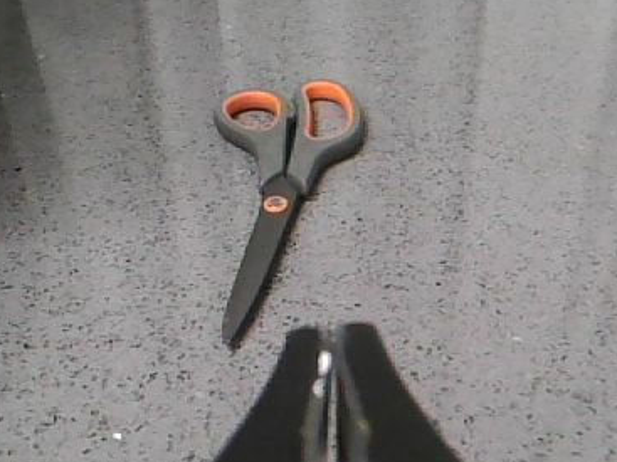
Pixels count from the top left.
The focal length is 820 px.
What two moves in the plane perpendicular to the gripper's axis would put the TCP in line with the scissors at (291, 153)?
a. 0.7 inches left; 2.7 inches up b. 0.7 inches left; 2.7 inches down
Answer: b. 0.7 inches left; 2.7 inches down
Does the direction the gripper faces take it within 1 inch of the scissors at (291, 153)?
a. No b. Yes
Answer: a. No
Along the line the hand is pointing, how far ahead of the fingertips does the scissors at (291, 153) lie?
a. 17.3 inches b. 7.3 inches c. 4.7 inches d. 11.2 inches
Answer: d. 11.2 inches
